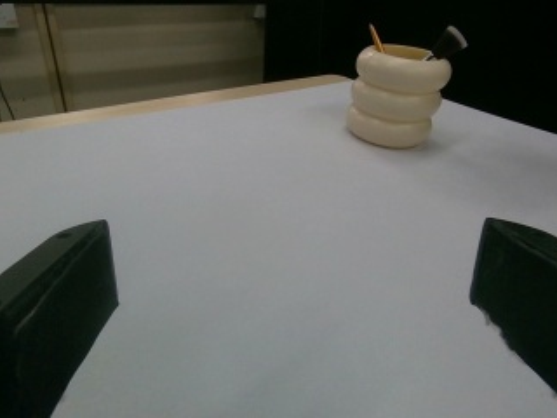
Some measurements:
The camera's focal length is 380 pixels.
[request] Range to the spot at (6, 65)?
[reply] Maybe 47.3 in.
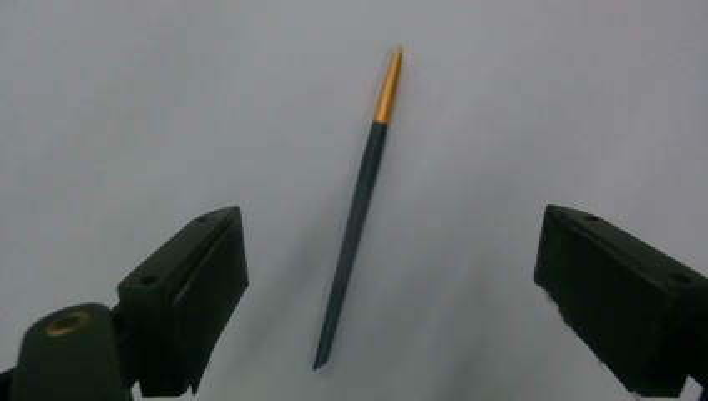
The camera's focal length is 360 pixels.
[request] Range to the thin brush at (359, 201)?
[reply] Maybe 6.4 in.
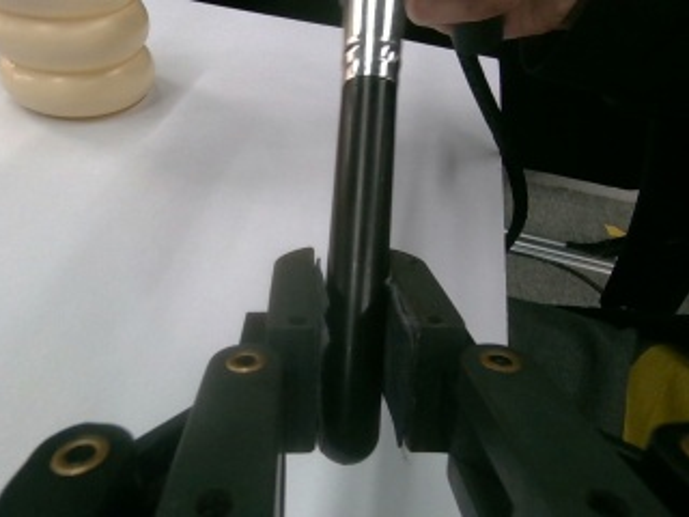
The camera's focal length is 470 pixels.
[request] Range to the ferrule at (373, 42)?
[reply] Maybe 3.8 in.
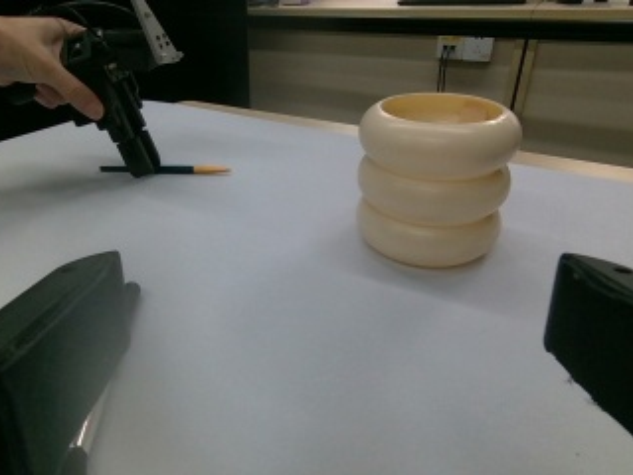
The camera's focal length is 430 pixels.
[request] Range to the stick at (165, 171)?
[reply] Maybe 17.6 in.
